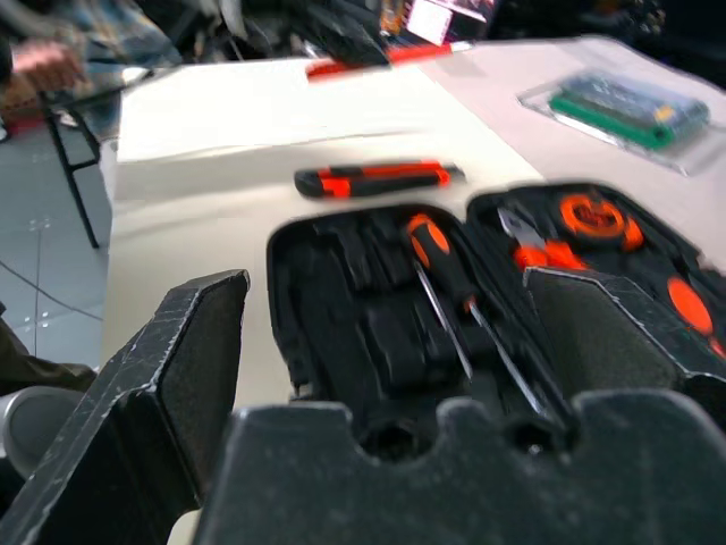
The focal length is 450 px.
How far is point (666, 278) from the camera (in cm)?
28.9
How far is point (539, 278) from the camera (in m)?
0.09
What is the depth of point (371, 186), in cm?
38.7
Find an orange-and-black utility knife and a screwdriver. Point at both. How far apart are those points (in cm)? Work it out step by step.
Orange-and-black utility knife: pixel (346, 181), depth: about 38.3 cm
Screwdriver: pixel (437, 256), depth: about 30.0 cm
Difference in the image plane: about 9.1 cm
Depth difference = 38.3 - 30.0 = 8.3 cm
Distance = sqrt(difference in the image plane^2 + depth difference^2) = sqrt(9.1^2 + 8.3^2) = 12.3 cm
